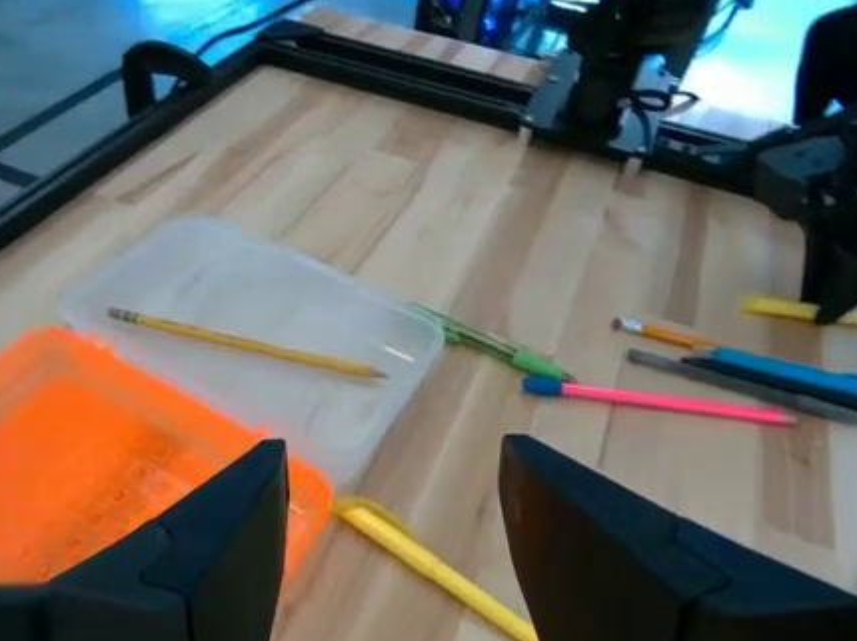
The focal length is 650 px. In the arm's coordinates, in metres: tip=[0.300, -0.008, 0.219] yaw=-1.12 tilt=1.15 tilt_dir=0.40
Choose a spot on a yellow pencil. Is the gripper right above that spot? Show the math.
Yellow pencil: pixel (318, 360)
Spot straight below the gripper: below the image
Gap right in the image ≈ -0.004 m
Gap up in the image ≈ 0.234 m
Image right, in the arm's axes = (cos(yaw), sin(yaw)) = (cos(-1.12), sin(-1.12)) = (0.436, -0.900)
Image up, in the arm's axes = (-sin(yaw), cos(yaw)) = (0.900, 0.436)
Move = gap right · image right + gap up · image up = -0.004 · (0.436, -0.900) + 0.234 · (0.900, 0.436) = (0.209, 0.106) m
Goal = tip + move = (0.300, -0.008) + (0.209, 0.106) = (0.509, 0.098) m
Distance to move = √(0.209² + 0.106²) = 0.234 m
Lined up (within 0.02 m)? 0.234 ≥ 0.02, so no
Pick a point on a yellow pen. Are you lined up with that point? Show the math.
Yellow pen: pixel (358, 510)
Spot straight below the gripper: below the image
Gap right in the image ≈ 0.021 m
Gap up in the image ≈ 0.126 m
Image right, in the arm's axes = (cos(yaw), sin(yaw)) = (cos(-1.12), sin(-1.12)) = (0.436, -0.900)
Image up, in the arm's axes = (-sin(yaw), cos(yaw)) = (0.900, 0.436)
Move = gap right · image right + gap up · image up = 0.021 · (0.436, -0.900) + 0.126 · (0.900, 0.436) = (0.123, 0.036) m
Goal = tip + move = (0.300, -0.008) + (0.123, 0.036) = (0.423, 0.028) m
Distance to move = √(0.123² + 0.036²) = 0.128 m
Lined up (within 0.02 m)? 0.128 ≥ 0.02, so no
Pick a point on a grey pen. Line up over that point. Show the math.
Grey pen: pixel (810, 406)
Spot straight below the gripper: below the image
Gap right in the image ≈ 0.327 m
Gap up in the image ≈ 0.218 m
Image right, in the arm's axes = (cos(yaw), sin(yaw)) = (cos(-1.12), sin(-1.12)) = (0.436, -0.900)
Image up, in the arm's axes = (-sin(yaw), cos(yaw)) = (0.900, 0.436)
Move = gap right · image right + gap up · image up = 0.327 · (0.436, -0.900) + 0.218 · (0.900, 0.436) = (0.339, -0.199) m
Goal = tip + move = (0.300, -0.008) + (0.339, -0.199) = (0.639, -0.207) m
Distance to move = √(0.339² + (-0.199)²) = 0.393 m
Lined up before moving (within 0.02 m)? 0.393 ≥ 0.02, so no
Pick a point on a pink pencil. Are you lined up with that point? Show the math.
Pink pencil: pixel (540, 386)
Spot straight below the gripper: below the image
Gap right in the image ≈ 0.140 m
Gap up in the image ≈ 0.221 m
Image right, in the arm's axes = (cos(yaw), sin(yaw)) = (cos(-1.12), sin(-1.12)) = (0.436, -0.900)
Image up, in the arm's axes = (-sin(yaw), cos(yaw)) = (0.900, 0.436)
Move = gap right · image right + gap up · image up = 0.140 · (0.436, -0.900) + 0.221 · (0.900, 0.436) = (0.260, -0.030) m
Goal = tip + move = (0.300, -0.008) + (0.260, -0.030) = (0.560, -0.038) m
Distance to move = √(0.260² + (-0.030)²) = 0.262 m
Lined up (within 0.02 m)? 0.262 ≥ 0.02, so no
